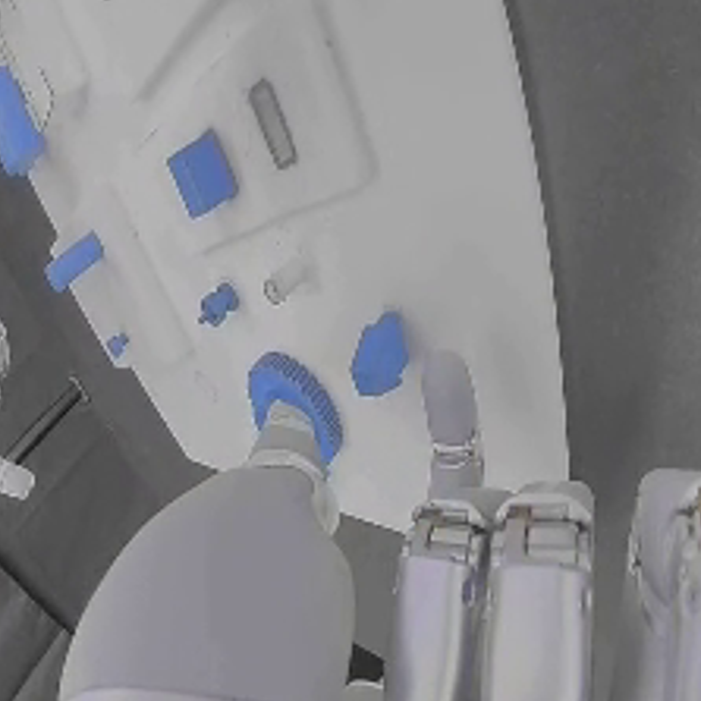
> Where along the depth axis is the point at column 554, row 410, counting from the camera?
137 mm
> Where along the depth axis is the point at column 504, row 11, counting from the camera?
90 mm
> Where along the depth axis is the point at column 473, row 29, counting from the camera?
95 mm
> Where along the depth axis is the point at column 535, row 1, counting from the camera?
89 mm
> Where along the depth axis is the point at column 278, row 237, counting from the camera?
177 mm
> Where along the depth axis is the point at column 583, row 319, counting from the camera?
120 mm
> depth of the point at column 325, row 67
119 mm
